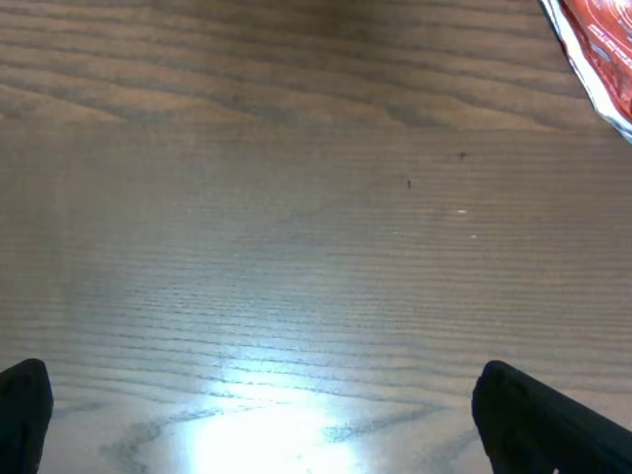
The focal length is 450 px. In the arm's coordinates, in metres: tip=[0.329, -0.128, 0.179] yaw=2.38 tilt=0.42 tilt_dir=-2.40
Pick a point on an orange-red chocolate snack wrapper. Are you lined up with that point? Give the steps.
Orange-red chocolate snack wrapper: pixel (628, 52)
Spot straight below the gripper: (249, 271)
Error right in the image ≈ 0.232 m
Error up in the image ≈ 0.137 m
Image right, in the arm's axes = (cos(yaw), sin(yaw)) = (cos(2.38), sin(2.38)) = (-0.724, 0.690)
Image up, in the arm's axes = (-sin(yaw), cos(yaw)) = (-0.690, -0.724)
Move = error right × image right + error up × image up = 0.232 × (-0.724, 0.690) + 0.137 × (-0.690, -0.724) = (-0.262, 0.061) m
Goal = tip + move = (0.329, -0.128) + (-0.262, 0.061) = (0.067, -0.067) m
Length of the move = √((-0.262)² + 0.061²) = 0.269 m
Lined up (within 0.02 m)? 0.269 ≥ 0.02, so no
